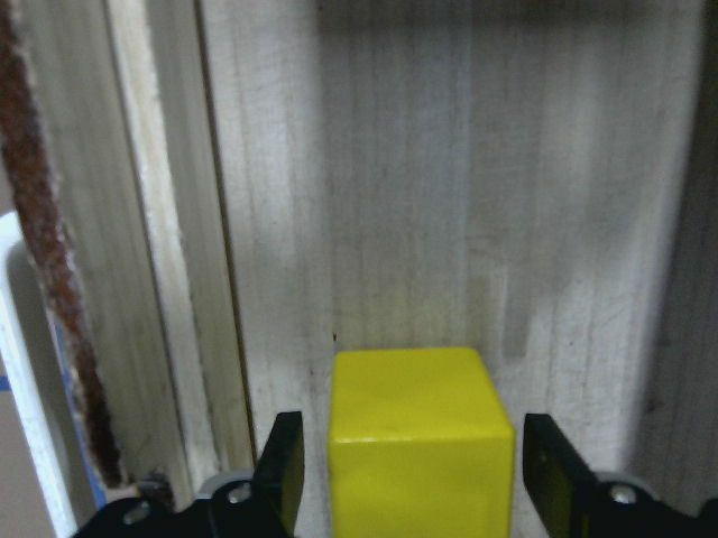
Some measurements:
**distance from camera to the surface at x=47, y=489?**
0.147 metres

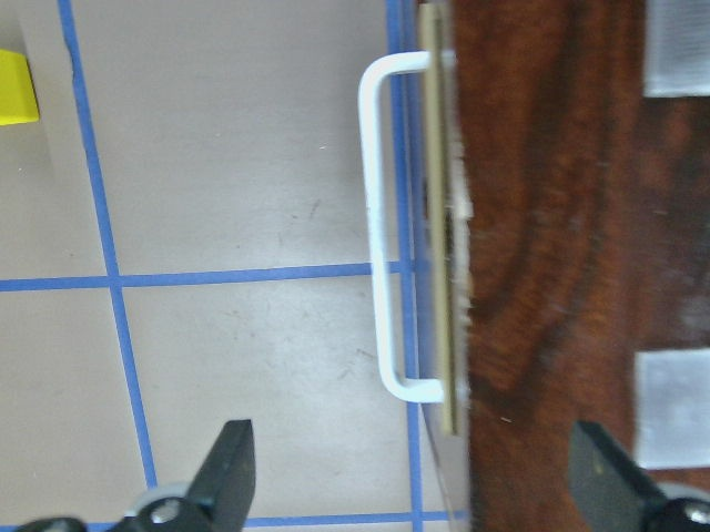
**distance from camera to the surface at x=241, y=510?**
0.132 metres

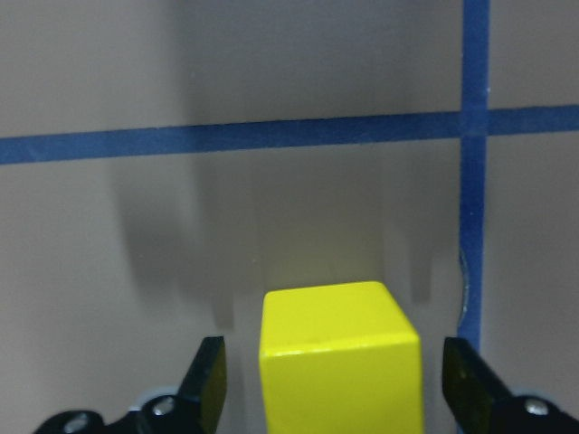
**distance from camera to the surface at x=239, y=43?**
0.156 metres

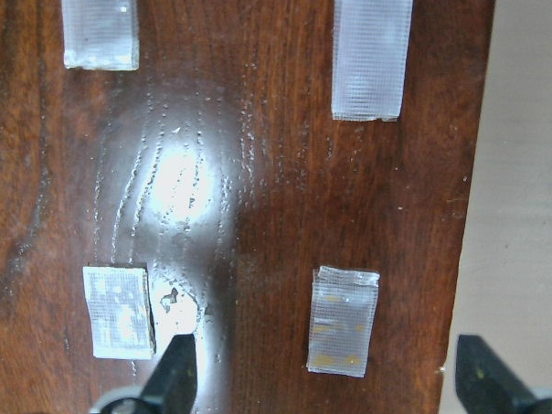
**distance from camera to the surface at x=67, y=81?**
0.199 metres

